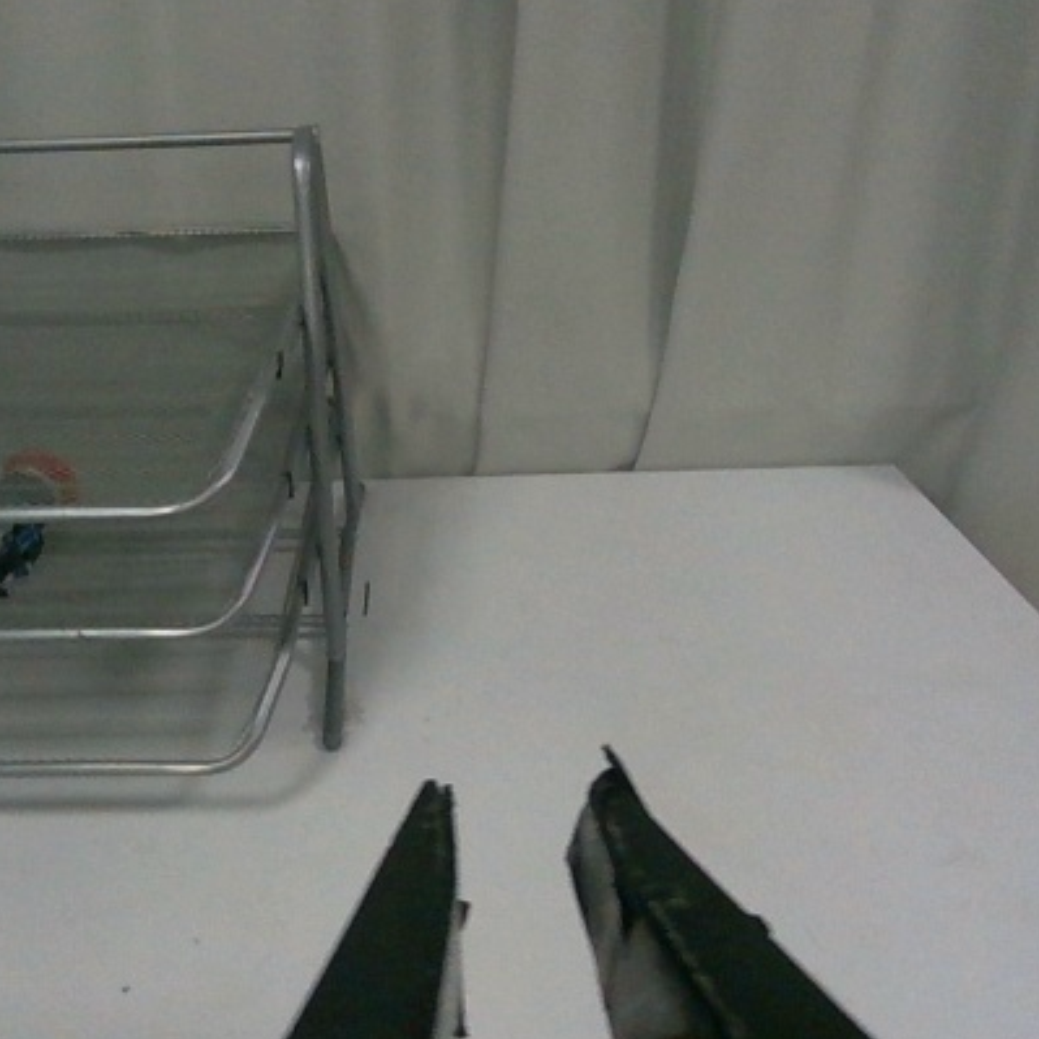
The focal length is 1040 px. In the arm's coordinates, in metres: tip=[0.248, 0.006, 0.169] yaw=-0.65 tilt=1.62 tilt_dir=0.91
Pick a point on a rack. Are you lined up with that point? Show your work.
Rack: pixel (220, 480)
Spot straight below the gripper: below the image
Error right in the image ≈ -0.072 m
Error up in the image ≈ 0.273 m
Image right, in the arm's axes = (cos(yaw), sin(yaw)) = (cos(-0.65), sin(-0.65)) = (0.796, -0.605)
Image up, in the arm's axes = (-sin(yaw), cos(yaw)) = (0.605, 0.796)
Move = error right × image right + error up × image up = -0.072 × (0.796, -0.605) + 0.273 × (0.605, 0.796) = (0.108, 0.261) m
Target = tip + move = (0.248, 0.006) + (0.108, 0.261) = (0.356, 0.267) m
Distance to move = √(0.108² + 0.261²) = 0.282 m
Lined up (within 0.02 m)? 0.282 ≥ 0.02, so no
